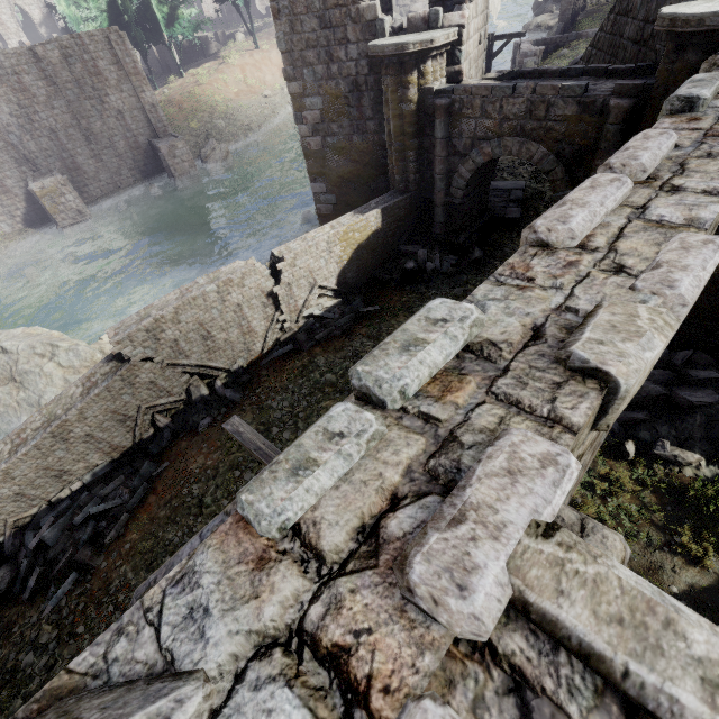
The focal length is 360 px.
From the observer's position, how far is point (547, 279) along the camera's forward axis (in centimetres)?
180

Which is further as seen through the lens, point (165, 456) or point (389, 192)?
point (389, 192)

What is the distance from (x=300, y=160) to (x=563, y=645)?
3556cm

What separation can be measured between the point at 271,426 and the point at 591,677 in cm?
948

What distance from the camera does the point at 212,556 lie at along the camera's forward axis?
3.60 feet

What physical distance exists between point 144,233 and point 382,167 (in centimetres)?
2227

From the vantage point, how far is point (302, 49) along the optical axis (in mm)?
11742

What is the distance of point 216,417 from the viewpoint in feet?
34.2

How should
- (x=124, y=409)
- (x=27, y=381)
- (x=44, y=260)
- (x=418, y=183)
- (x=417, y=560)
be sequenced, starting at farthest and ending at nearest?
1. (x=44, y=260)
2. (x=27, y=381)
3. (x=418, y=183)
4. (x=124, y=409)
5. (x=417, y=560)

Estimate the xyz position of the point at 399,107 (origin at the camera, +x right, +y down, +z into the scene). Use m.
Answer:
(1.20, -7.57, 10.80)

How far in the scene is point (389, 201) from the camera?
12.4 meters

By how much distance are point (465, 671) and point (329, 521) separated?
49 cm

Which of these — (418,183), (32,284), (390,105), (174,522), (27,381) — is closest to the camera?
(174,522)

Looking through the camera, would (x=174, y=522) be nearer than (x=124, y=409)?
Yes

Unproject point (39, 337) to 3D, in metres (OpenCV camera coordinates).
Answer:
(-12.98, -0.89, 14.60)

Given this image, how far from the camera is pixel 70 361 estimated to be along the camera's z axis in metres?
14.1

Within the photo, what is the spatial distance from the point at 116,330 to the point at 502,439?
10690 millimetres

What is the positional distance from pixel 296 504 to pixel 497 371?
0.91 meters

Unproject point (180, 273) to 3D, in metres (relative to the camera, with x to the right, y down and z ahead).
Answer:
(-11.65, -5.59, 23.38)

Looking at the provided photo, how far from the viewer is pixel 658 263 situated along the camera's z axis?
1.70 metres

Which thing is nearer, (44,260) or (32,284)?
(32,284)

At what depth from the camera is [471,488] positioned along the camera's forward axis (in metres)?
1.04

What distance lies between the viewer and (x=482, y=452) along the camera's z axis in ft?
3.95
